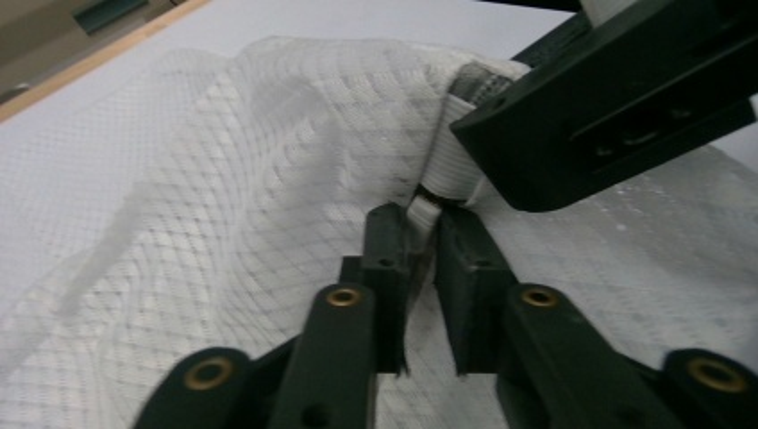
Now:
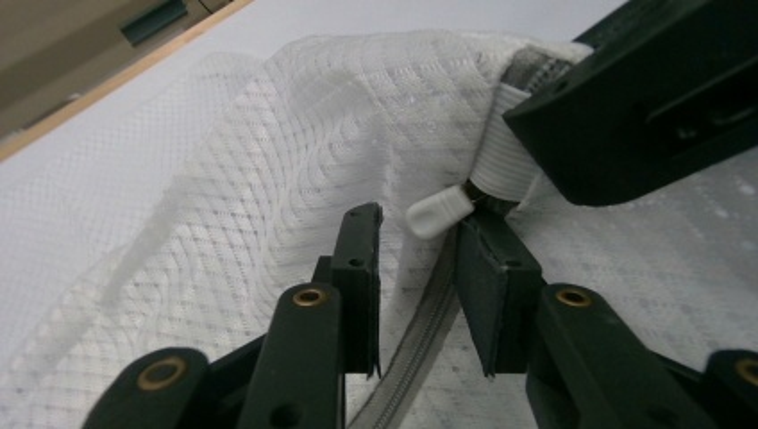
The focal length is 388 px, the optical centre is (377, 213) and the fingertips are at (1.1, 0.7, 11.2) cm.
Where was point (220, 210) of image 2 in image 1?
[183, 215]
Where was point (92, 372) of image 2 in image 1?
[48, 384]
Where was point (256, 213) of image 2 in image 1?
[219, 218]
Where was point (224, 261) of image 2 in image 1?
[186, 268]
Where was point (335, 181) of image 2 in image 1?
[289, 183]
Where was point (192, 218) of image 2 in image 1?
[154, 225]
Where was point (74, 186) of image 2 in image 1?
[23, 186]
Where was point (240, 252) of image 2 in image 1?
[202, 258]
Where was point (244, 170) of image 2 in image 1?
[206, 176]
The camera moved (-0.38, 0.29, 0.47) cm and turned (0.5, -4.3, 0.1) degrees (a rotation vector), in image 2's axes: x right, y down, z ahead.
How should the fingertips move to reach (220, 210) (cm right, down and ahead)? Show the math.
Same point in image 1: (183, 215)
Lens distortion: small
Without the rotation = (183, 215) rotated by (-0.5, 4.3, -0.1) degrees = (218, 219)
Parallax in y = 219 - 210 = 9 px, too small to triangulate
Estimated depth: about 15.8 cm
Right of the camera = (x - centre x) * depth / focal length = (220 - 377) * 15.8 / 388 = -6.4 cm
Down from the camera = (y - centre y) * depth / focal length = (210 - 213) * 15.8 / 388 = -0.1 cm
From the fingertips = (right, down, depth) - fingertips = (-6.4, -0.1, 15.8) - (1.1, 0.7, 11.2) = (-7.5, -0.8, 4.6) cm
If I closed now, would that point be between the fingertips? no
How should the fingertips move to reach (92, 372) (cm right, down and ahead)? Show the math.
Same point in image 1: (48, 384)
Lens distortion: small
Without the rotation = (48, 384) rotated by (-0.5, 4.3, -0.1) degrees = (94, 379)
Parallax in y = 379 - 372 = 7 px, too small to triangulate
Estimated depth: about 14.6 cm
Right of the camera: about -10.9 cm
Down from the camera: about 6.1 cm
From the fingertips = (right, down, depth) - fingertips = (-10.9, 6.1, 14.6) - (1.1, 0.7, 11.2) = (-12.0, 5.4, 3.4) cm
If I closed now, would that point be between the fingertips? no
